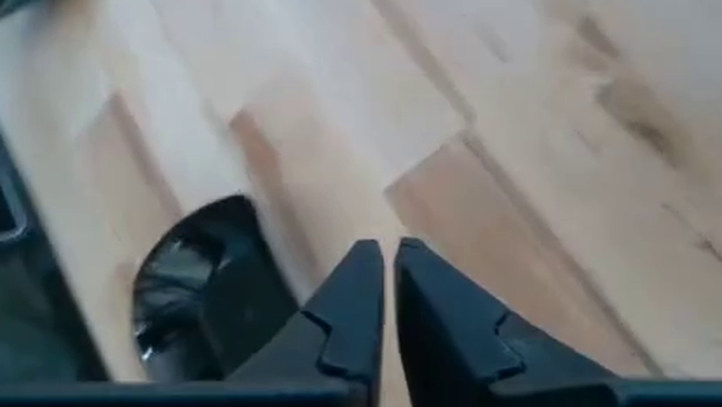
### In terms of distance to the camera, which is greater: pixel (267, 351) or the rounded plate @ (197, 301)? Format: JSON
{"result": "rounded plate @ (197, 301)"}

### In terms of distance to the camera, which is greater: pixel (375, 102) or pixel (93, 294)? Format: JSON
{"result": "pixel (93, 294)"}

### In terms of distance to the camera, which is greater: pixel (95, 186) or pixel (403, 6)? Format: JSON
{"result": "pixel (95, 186)"}

